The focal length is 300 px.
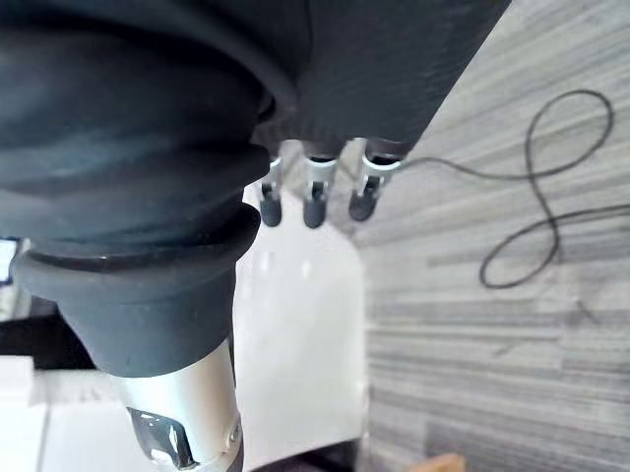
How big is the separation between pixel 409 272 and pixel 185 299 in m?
0.660

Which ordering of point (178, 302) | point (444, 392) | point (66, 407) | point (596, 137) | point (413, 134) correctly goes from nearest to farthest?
point (178, 302) < point (413, 134) < point (66, 407) < point (596, 137) < point (444, 392)

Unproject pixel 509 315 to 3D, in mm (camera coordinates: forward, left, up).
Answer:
(504, -343, -114)

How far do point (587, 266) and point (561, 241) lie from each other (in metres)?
0.051

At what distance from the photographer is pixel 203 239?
0.060 meters

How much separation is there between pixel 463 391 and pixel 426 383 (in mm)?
70

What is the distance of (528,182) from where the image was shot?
0.521 m

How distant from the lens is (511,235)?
1.725 feet

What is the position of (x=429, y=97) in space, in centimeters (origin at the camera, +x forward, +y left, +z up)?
(6.8, -2.8, 3.4)

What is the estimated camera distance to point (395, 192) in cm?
75.0

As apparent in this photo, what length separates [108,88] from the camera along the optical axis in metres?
0.037

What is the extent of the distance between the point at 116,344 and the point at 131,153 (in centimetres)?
4.0

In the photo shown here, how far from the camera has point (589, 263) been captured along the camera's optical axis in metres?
0.437

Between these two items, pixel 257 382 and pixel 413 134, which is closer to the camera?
pixel 413 134

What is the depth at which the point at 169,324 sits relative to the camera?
6.1 centimetres

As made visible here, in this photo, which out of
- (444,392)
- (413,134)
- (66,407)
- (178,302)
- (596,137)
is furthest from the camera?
(444,392)

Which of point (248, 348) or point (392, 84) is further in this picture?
point (248, 348)

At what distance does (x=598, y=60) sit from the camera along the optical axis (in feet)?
1.550

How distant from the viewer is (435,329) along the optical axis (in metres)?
0.597

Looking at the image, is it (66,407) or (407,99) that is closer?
(407,99)

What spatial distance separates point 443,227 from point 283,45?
2.128 ft

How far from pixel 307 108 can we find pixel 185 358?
0.210ft

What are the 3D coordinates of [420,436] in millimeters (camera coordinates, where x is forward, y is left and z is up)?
(578, -221, -367)
